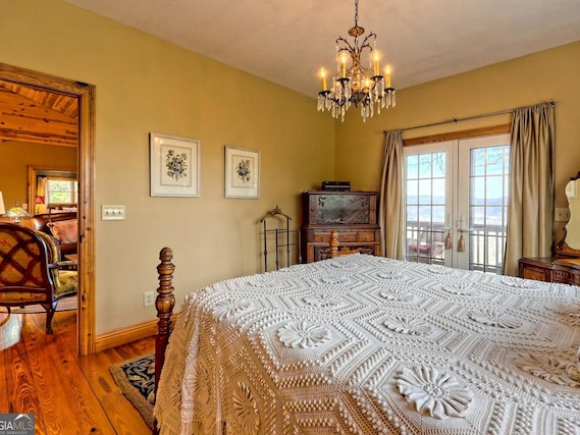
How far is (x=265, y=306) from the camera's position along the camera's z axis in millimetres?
1261

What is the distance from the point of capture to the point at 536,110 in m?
2.85

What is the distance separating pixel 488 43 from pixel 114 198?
355 cm

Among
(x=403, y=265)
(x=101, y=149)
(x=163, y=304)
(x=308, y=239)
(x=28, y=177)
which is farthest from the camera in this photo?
(x=28, y=177)

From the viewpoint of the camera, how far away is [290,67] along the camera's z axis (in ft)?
10.8

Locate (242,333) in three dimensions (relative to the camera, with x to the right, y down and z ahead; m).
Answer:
(-0.17, 0.41, 1.08)

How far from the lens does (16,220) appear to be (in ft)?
17.0

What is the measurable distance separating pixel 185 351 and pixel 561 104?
3.67m

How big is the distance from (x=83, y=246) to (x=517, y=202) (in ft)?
12.8

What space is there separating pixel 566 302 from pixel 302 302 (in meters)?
1.13

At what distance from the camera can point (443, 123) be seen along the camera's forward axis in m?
3.48

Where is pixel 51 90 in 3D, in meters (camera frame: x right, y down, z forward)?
(-1.75, -0.94, 2.28)

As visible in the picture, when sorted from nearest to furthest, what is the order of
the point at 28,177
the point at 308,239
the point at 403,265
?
the point at 403,265 < the point at 308,239 < the point at 28,177

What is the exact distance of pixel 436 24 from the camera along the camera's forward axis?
247 cm

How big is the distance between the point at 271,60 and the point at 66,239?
3.60 meters

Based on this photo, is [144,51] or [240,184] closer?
[144,51]

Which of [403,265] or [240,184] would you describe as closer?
[403,265]

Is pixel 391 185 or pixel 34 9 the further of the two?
pixel 391 185

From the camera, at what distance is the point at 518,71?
297 cm

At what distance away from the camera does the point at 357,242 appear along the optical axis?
147 inches

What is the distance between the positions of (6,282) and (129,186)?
1.46 m

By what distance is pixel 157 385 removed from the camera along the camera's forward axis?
1.58 metres

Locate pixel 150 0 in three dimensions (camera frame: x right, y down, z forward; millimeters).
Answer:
(-1013, -1580, 2239)
